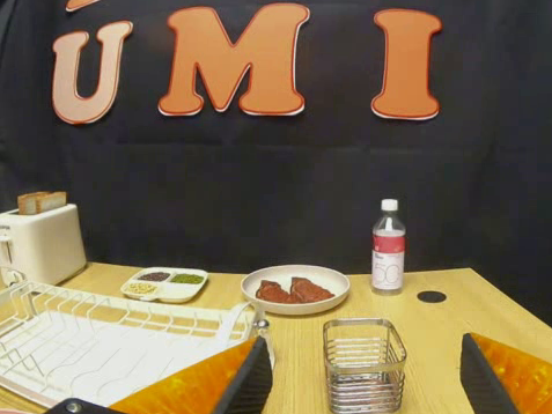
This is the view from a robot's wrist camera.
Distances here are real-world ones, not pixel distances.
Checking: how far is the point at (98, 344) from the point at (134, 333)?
62 mm

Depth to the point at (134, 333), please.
493 mm

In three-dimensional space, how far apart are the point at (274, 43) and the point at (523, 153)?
665 mm

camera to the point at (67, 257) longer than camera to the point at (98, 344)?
yes

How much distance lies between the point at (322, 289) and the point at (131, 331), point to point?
343 mm

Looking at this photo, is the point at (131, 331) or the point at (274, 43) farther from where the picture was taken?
the point at (274, 43)

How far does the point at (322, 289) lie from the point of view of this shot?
667 mm

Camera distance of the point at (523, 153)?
743 mm

